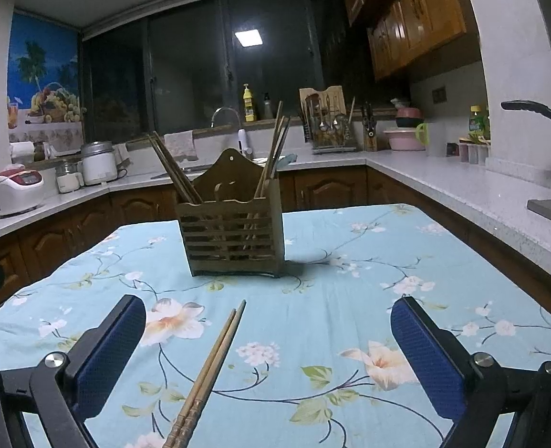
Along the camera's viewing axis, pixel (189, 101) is 203.6 cm out.
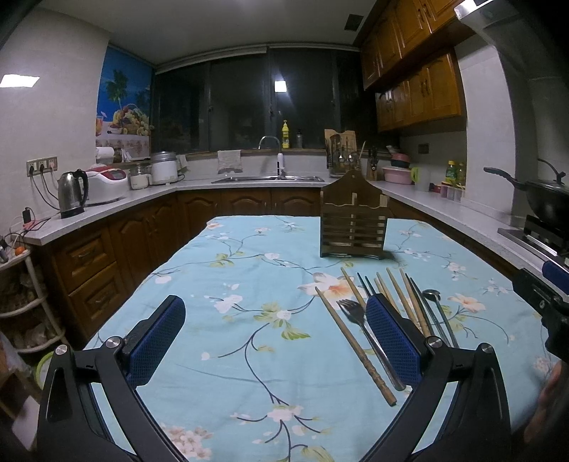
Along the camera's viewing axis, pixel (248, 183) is 144.6 cm out.
